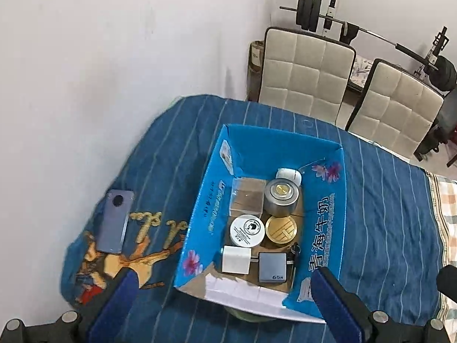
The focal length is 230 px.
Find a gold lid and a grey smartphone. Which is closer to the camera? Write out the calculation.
Gold lid: pixel (281, 229), depth ≈ 42.4 cm
Grey smartphone: pixel (117, 206), depth ≈ 48.2 cm
Depths: 42.4 < 48.2
Answer: gold lid
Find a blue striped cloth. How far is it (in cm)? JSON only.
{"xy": [392, 259], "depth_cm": 41.7}
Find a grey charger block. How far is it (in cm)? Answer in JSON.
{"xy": [272, 263], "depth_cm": 38.3}
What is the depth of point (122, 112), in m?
0.507
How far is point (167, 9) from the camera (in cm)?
46.7
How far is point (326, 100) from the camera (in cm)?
95.6
